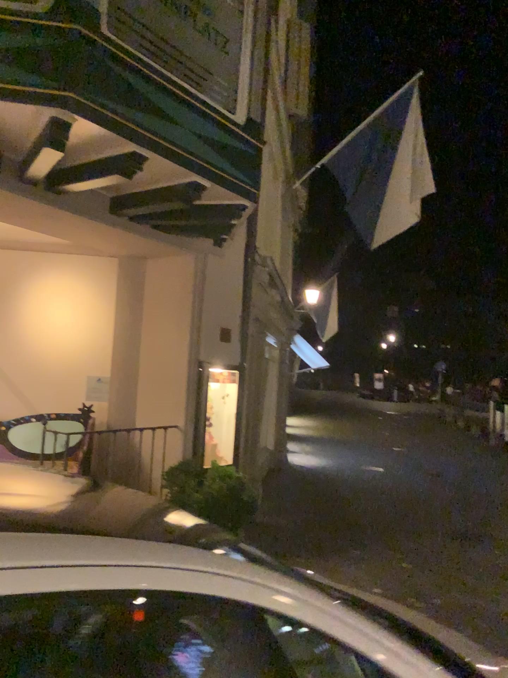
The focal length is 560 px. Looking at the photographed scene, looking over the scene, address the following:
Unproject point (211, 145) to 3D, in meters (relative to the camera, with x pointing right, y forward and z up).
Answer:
(-0.29, 3.89, 1.28)

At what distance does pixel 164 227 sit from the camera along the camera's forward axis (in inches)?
183

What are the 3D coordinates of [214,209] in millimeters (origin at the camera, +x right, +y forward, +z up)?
(-298, 4344, 944)

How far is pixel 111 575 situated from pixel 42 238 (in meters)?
4.42

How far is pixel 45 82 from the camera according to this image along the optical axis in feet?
9.64

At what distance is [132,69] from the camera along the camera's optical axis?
3266 mm

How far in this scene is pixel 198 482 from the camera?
448 centimetres

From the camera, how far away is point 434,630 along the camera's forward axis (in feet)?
6.31

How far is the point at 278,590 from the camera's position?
1058mm

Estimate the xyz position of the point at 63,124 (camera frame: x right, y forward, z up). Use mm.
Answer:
(-1030, 3059, 1125)

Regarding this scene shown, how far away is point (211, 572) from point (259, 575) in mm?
120

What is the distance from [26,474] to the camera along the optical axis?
1.39 meters

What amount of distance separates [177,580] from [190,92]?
134 inches

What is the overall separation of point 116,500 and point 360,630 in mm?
545

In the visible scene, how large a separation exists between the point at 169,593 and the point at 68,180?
3.28 metres

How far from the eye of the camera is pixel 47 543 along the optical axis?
90 centimetres

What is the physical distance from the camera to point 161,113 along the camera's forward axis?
11.4 feet
